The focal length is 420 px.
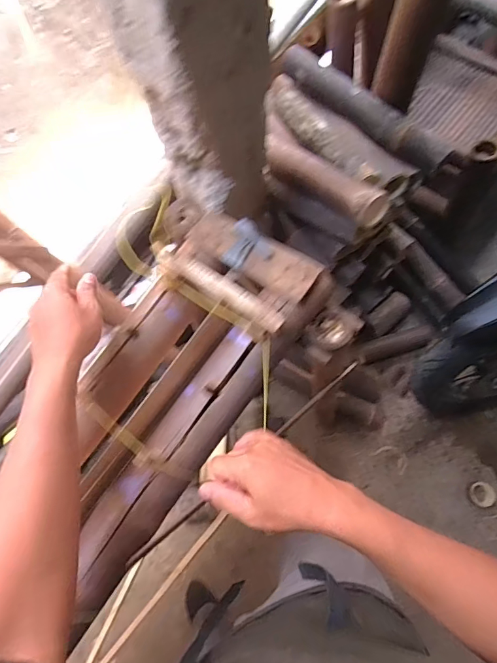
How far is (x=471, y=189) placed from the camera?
1.352 m

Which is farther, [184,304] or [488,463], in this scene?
[488,463]

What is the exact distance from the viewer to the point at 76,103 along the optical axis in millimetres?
1187

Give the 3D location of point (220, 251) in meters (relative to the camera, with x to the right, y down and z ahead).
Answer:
(-0.038, -0.107, 0.565)

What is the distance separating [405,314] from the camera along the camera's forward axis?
1490 mm

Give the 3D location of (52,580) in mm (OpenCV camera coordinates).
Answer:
(-153, 194, 330)

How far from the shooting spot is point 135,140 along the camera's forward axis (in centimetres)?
138.1

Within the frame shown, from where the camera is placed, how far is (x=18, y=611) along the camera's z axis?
307mm

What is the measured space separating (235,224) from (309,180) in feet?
1.075

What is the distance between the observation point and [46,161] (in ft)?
4.096

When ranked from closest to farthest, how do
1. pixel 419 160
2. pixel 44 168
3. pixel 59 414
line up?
pixel 59 414
pixel 419 160
pixel 44 168

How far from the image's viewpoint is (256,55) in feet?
1.912

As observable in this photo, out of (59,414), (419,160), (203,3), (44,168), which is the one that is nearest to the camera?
(59,414)

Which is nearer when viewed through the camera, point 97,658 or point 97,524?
point 97,524

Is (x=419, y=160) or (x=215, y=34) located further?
(x=419, y=160)

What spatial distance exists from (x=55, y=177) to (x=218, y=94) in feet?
3.031

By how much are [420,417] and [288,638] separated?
1.124 metres

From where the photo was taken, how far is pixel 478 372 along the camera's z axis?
1226 millimetres

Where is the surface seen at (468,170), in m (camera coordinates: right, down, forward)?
(0.673, -0.491, 1.294)

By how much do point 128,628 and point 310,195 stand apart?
1.351 m

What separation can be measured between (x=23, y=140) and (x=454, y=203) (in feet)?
4.312

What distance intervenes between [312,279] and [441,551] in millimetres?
313

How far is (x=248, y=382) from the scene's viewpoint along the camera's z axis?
1.719 ft
